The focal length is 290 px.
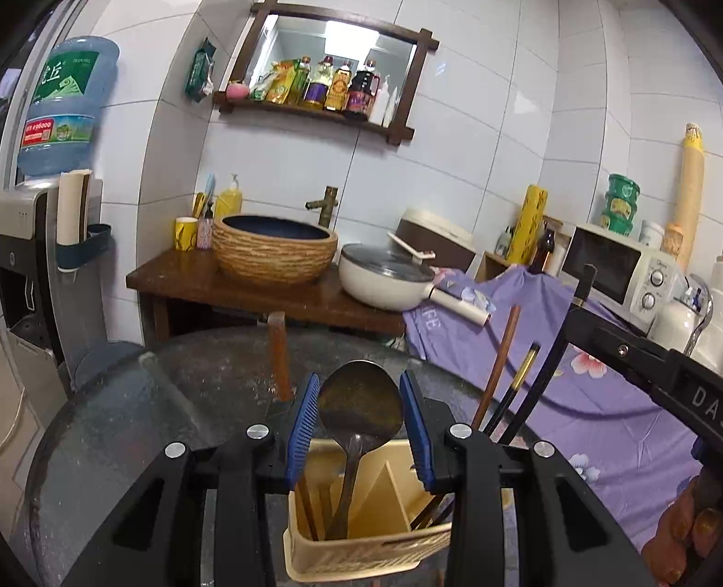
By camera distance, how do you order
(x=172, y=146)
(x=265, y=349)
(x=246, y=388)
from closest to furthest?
(x=246, y=388) → (x=265, y=349) → (x=172, y=146)

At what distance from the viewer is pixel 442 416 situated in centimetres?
8.8

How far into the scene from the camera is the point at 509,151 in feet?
3.507

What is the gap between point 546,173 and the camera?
1078 mm

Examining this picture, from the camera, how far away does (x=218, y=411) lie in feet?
1.073

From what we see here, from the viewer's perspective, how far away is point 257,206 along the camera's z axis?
1.019m

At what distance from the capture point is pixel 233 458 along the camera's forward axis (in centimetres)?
6.4

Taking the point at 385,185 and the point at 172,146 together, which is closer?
the point at 172,146

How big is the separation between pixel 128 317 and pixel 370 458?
2.983ft

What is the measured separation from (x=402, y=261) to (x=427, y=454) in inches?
31.50

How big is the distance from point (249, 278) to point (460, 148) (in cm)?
98.2

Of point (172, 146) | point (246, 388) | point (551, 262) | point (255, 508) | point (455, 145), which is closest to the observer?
point (255, 508)

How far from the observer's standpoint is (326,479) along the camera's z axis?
0.535 feet

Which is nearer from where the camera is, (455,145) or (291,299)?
(291,299)

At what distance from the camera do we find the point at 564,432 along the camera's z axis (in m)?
0.513

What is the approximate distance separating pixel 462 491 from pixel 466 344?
0.742 metres

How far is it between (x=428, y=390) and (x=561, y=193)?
3.676 feet

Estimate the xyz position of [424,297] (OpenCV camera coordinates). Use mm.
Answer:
(176, 10, 780)

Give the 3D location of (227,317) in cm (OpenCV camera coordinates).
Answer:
(-46.1, 7.9, 89.5)

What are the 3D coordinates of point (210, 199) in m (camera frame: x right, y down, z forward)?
(-0.589, -0.376, 0.959)

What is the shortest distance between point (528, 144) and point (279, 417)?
149.8 cm

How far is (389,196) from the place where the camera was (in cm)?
109.0

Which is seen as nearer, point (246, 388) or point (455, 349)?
point (246, 388)
